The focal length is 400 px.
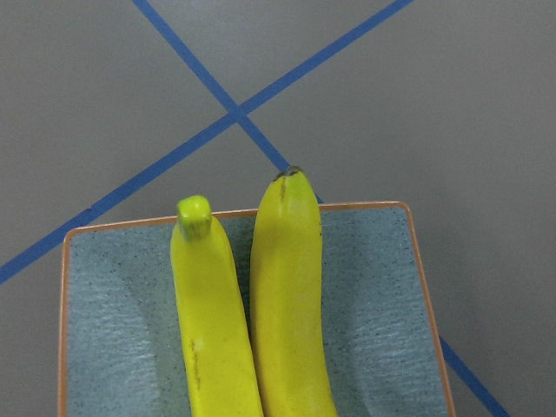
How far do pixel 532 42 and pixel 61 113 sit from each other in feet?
1.448

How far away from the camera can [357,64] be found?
35.9 centimetres

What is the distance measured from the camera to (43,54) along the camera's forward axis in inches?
12.27

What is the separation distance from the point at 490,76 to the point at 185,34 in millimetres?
283

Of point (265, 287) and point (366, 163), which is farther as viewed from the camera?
point (366, 163)

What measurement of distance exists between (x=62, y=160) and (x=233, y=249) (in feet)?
0.528

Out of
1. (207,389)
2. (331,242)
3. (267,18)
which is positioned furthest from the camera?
(267,18)

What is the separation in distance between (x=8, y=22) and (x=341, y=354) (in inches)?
13.73

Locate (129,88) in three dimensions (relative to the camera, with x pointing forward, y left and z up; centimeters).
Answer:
(31.6, 11.7, 9.6)

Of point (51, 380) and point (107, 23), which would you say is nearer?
point (51, 380)

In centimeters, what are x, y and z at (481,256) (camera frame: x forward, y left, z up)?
(33.0, -16.7, -3.8)

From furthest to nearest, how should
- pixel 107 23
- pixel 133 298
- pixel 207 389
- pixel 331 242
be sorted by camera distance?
pixel 107 23 > pixel 331 242 > pixel 133 298 > pixel 207 389

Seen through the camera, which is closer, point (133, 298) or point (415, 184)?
point (133, 298)

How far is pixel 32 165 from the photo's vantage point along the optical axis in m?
0.288

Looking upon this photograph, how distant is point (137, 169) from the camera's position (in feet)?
0.986

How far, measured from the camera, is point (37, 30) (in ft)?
1.037

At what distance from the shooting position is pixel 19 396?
0.820 feet

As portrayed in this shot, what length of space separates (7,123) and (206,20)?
176 millimetres

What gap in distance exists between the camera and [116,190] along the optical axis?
29.4 centimetres

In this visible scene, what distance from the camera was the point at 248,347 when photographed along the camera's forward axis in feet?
0.634

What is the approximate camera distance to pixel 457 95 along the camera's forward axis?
36.9 centimetres

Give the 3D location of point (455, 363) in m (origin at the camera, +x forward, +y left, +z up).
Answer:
(0.303, -0.134, -0.115)

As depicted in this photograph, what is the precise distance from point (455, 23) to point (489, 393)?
0.332 m
